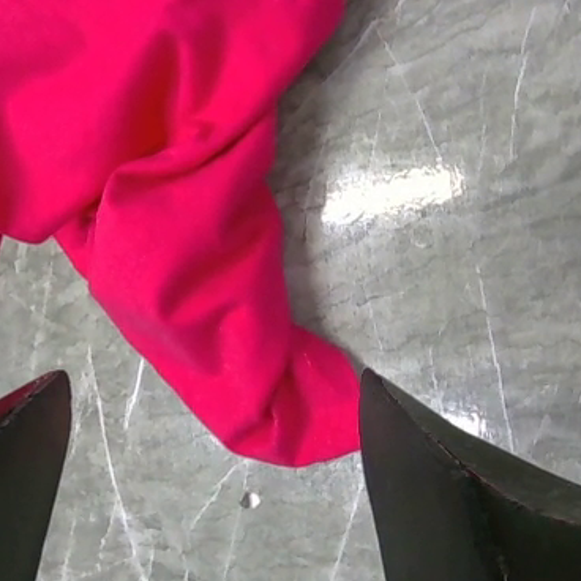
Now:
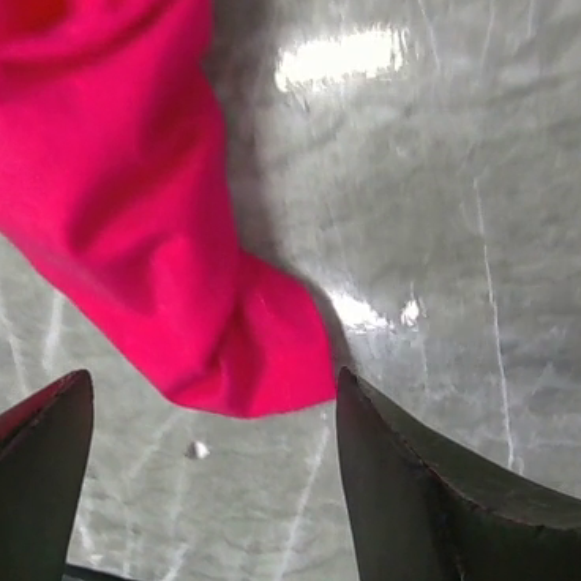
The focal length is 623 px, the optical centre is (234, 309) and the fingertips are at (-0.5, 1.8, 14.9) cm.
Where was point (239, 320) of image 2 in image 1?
[289, 377]
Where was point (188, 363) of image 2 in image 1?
[246, 413]
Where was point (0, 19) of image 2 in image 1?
[121, 148]
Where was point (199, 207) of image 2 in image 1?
[260, 284]
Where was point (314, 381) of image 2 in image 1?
[351, 431]
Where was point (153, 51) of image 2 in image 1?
[231, 168]
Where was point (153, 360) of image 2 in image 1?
[217, 414]
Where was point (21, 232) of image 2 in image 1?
[120, 304]
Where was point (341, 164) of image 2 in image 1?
[373, 255]
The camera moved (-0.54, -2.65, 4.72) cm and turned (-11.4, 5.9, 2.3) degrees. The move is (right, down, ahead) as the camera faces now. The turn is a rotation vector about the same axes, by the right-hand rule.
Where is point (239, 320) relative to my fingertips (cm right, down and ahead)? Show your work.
In image 1: (289, 377)
Lens distortion: small
With the camera's turn undone = (289, 377) rotated by (11.4, -5.9, -2.3) degrees = (225, 252)
Shift in y = 252 - 320 = -68 px
Pixels from centre = 252 - 309 = -57 px
Depth = (focal length * move down - pixels from centre * move ahead) / shift = (623 * (-2.65) - (-57) * 4.72) / (-68) = (-1650.95 - (-269.04)) / (-68) = -1381.91 / (-68) = 20.3 cm
Right of the camera = (x - centre x) * depth / focal length = (239 - 234) * 20.3 / 623 = 0.2 cm
Down from the camera = (y - centre y) * depth / focal length = (320 - 309) * 20.3 / 623 = 0.4 cm
Offset = (right, down, depth) - fingertips = (0.2, 0.4, 20.3) - (-0.5, 1.8, 14.9) = (0.7, -1.4, 5.4) cm
Would closing now pinch that exact spot? no
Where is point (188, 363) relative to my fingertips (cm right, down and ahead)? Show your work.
In image 1: (246, 413)
Lens distortion: small
With the camera's turn undone = (246, 413) rotated by (11.4, -5.9, -2.3) degrees = (183, 289)
Shift in y = 289 - 363 = -74 px
Pixels from centre = 289 - 309 = -20 px
Depth = (focal length * move down - pixels from centre * move ahead) / shift = (623 * (-2.65) - (-20) * 4.72) / (-74) = (-1650.95 - (-94.4)) / (-74) = -1556.55 / (-74) = 21.0 cm
Right of the camera = (x - centre x) * depth / focal length = (188 - 234) * 21.0 / 623 = -1.6 cm
Down from the camera = (y - centre y) * depth / focal length = (363 - 309) * 21.0 / 623 = 1.8 cm
Offset = (right, down, depth) - fingertips = (-1.6, 1.8, 21.0) - (-0.5, 1.8, 14.9) = (-1.1, 0.0, 6.1) cm
Would closing now pinch that exact spot? no
